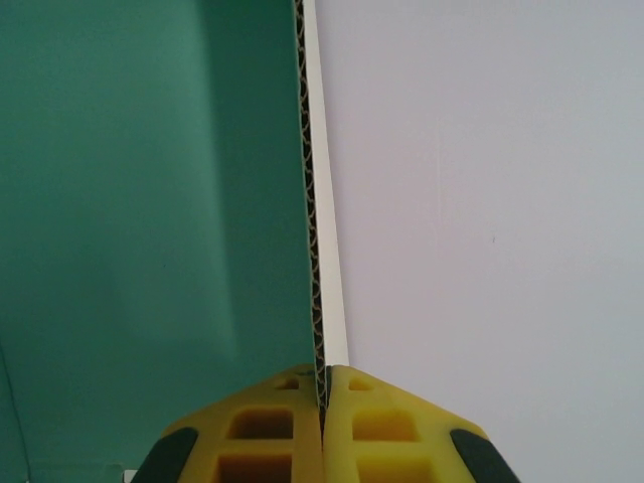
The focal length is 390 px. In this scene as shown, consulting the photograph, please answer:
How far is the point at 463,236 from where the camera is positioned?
207 millimetres

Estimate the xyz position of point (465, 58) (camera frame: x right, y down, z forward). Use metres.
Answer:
(0.070, -0.090, 0.193)

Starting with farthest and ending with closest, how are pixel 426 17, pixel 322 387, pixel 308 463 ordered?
pixel 426 17 > pixel 322 387 > pixel 308 463

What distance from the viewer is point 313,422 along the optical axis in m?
0.067

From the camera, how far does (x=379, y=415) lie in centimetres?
7.1

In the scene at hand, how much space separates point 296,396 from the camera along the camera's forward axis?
0.245 feet

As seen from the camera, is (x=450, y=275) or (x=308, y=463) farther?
(x=450, y=275)

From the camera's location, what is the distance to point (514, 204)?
0.197m

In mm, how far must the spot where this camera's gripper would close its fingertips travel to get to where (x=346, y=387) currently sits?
15

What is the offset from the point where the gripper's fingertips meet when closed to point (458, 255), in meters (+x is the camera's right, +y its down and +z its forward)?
(0.070, -0.028, 0.115)

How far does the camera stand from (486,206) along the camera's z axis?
201 mm

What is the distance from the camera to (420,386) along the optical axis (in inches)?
9.13

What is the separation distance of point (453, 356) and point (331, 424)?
17.5 centimetres

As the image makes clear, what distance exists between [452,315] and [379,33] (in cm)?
15.5

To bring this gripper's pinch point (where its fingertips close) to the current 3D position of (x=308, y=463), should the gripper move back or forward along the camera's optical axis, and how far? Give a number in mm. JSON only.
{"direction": "back", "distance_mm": 38}

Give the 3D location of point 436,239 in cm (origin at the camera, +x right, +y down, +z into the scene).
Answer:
(6.0, 0.0, 21.1)

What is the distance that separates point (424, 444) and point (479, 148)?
0.555 ft

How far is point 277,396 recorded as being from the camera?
7.5 centimetres

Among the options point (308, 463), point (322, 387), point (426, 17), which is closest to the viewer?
point (308, 463)

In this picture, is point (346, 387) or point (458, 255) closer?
point (346, 387)

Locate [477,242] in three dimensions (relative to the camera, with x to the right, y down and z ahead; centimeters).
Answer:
(8.0, 0.1, 20.5)

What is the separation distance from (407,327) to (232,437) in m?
0.175

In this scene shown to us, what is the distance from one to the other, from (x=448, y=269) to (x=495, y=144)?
6.8 cm

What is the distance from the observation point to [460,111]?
0.196 m
